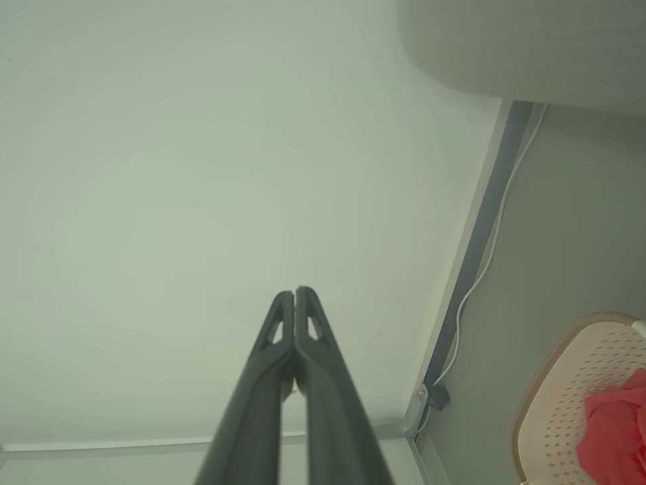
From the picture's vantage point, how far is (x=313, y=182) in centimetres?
65.6

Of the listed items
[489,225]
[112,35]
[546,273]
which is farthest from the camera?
[489,225]

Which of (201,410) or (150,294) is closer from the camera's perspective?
(150,294)

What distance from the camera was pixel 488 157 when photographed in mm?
706

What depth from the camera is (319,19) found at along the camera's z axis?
558 mm

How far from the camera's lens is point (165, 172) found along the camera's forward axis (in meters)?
0.59

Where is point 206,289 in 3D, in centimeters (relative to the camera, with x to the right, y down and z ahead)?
(-25.2, 10.2, 69.4)

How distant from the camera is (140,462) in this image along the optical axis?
2.721 ft

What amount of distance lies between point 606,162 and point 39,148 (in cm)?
89.9

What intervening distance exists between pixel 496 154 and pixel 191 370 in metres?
0.82

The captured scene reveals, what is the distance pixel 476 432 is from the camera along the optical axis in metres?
0.77

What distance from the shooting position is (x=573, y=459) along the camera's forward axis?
18.17 inches

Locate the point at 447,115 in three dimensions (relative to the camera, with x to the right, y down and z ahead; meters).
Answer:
(0.230, -0.238, 0.666)

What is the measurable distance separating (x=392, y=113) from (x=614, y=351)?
1.592 ft

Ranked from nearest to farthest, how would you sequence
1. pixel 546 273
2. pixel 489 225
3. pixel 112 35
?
1. pixel 112 35
2. pixel 546 273
3. pixel 489 225

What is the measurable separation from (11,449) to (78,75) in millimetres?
964

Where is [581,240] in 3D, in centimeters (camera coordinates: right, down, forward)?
(40.5, -0.2, 55.6)

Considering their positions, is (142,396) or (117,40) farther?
(142,396)

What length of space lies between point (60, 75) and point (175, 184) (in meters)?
0.23

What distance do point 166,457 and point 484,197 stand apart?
104.5 centimetres

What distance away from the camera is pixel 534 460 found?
1.505 ft

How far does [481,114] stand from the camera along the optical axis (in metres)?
0.68
